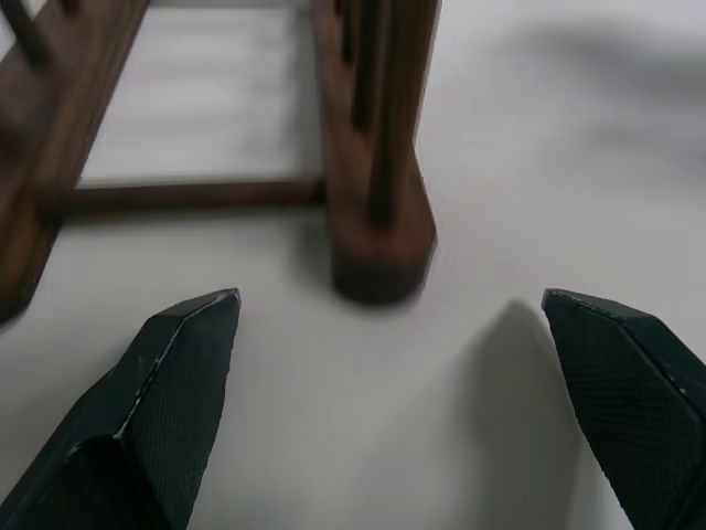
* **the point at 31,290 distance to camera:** 11.0 cm.
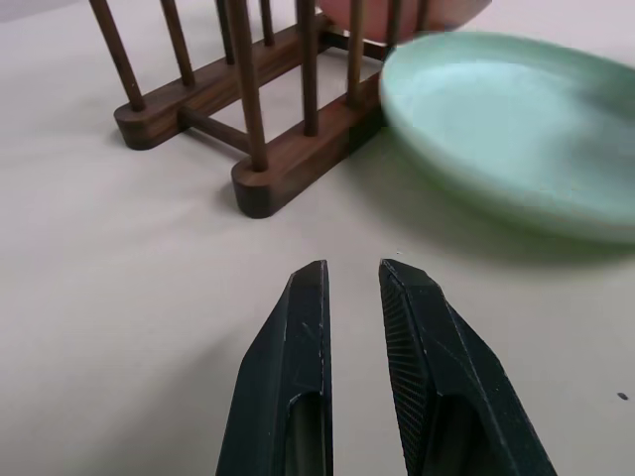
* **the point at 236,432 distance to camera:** 5.6 cm.
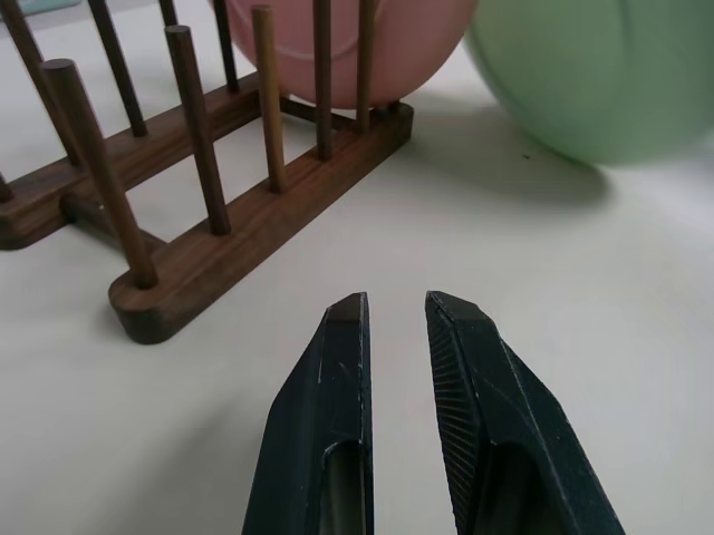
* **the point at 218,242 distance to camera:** 19.0 cm.
